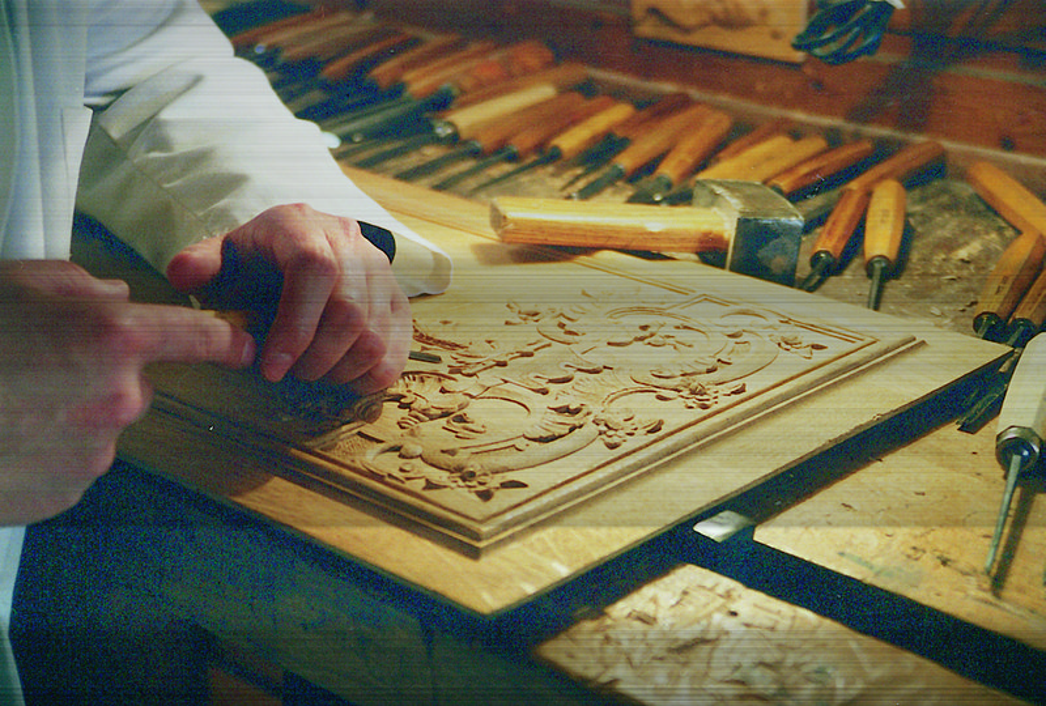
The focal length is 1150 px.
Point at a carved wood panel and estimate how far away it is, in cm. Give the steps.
Pixel: (547, 398)
Endpoints: (181, 413), (908, 340)
Size in pixels = √((908 - 181)² + (413 - 340)²) = 731 px
Real size ≈ 38.7 cm
Distance = focal length × real size / size in pixels = 1150 × 38.7 / 731 = 60.9 cm
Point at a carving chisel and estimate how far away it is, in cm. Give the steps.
Pixel: (487, 92)
Endpoints: (343, 139), (586, 68)
Size in pixels = √((586 - 343)² + (139 - 68)²) = 253 px
Real size ≈ 24.8 cm
Distance = focal length × real size / size in pixels = 1150 × 24.8 / 253 = 112.7 cm
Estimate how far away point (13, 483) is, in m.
0.446
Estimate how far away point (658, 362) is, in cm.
64.4
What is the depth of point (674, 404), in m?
0.607
